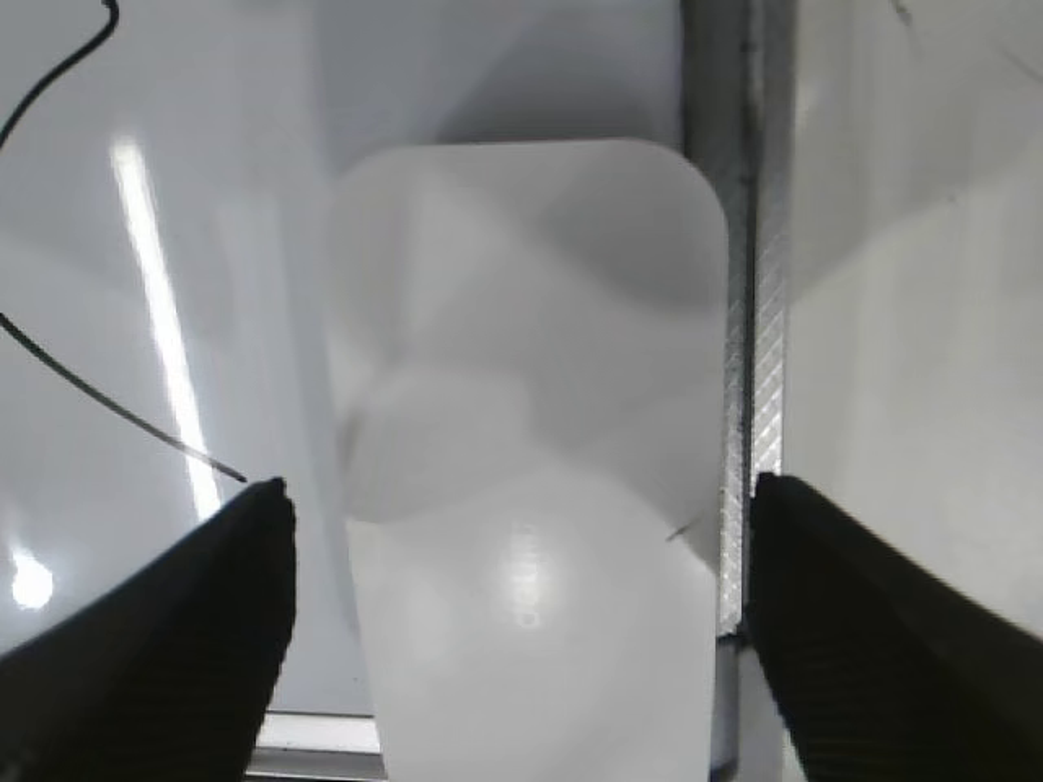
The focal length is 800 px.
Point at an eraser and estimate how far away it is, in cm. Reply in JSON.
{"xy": [530, 458], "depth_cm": 12.4}
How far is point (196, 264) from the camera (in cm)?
15.5
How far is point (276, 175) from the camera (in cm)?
14.7
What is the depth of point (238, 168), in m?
0.15
